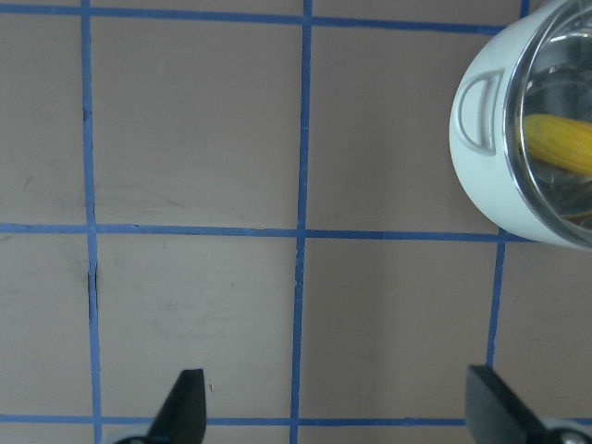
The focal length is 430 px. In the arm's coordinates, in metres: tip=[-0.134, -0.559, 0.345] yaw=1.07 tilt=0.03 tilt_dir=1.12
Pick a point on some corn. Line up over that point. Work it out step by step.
Corn: pixel (560, 141)
Going straight down, the gripper lands at: (299, 242)
Gap right in the picture: about 0.252 m
Gap up in the picture: about 0.108 m
Picture right, in the arm's axes = (cos(yaw), sin(yaw)) = (cos(1.07), sin(1.07)) = (0.480, 0.877)
Picture up, in the arm's axes = (-sin(yaw), cos(yaw)) = (-0.877, 0.480)
Move = gap right * picture right + gap up * picture up = 0.252 * (0.480, 0.877) + 0.108 * (-0.877, 0.480) = (0.026, 0.273) m
Target = tip + move = (-0.134, -0.559) + (0.026, 0.273) = (-0.108, -0.286) m
Length of the move = sqrt(0.026^2 + 0.273^2) = 0.274 m
Lined up before moving (within 0.02 m)? 0.274 >= 0.02, so no
